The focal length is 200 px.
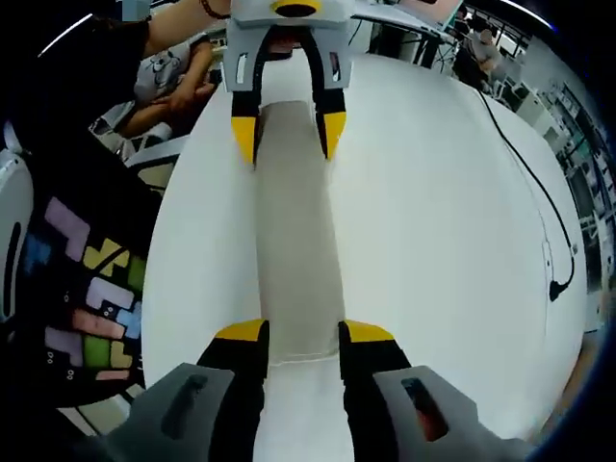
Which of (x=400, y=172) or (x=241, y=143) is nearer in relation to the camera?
(x=241, y=143)

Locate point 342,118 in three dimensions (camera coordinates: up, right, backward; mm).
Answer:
(96, 31, -154)

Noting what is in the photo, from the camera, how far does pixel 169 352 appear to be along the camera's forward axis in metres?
0.131

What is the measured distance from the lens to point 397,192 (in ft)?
0.601

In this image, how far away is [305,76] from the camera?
0.861 feet

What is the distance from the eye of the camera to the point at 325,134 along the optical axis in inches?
6.40

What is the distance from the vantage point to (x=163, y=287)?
15.3cm

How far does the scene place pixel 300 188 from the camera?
14.9 centimetres

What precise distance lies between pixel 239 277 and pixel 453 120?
15.01 inches

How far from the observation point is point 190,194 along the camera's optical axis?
0.186m

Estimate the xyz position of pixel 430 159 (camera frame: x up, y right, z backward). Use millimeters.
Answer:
(85, 150, -200)

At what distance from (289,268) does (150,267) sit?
0.491 feet

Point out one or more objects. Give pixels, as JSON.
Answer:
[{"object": "black cable", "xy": [555, 208]}]

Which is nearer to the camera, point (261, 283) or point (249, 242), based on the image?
point (261, 283)

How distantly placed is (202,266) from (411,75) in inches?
18.92

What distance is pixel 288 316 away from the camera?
4.71 inches

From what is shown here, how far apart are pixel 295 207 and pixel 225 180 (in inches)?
3.71

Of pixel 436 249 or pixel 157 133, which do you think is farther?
pixel 157 133
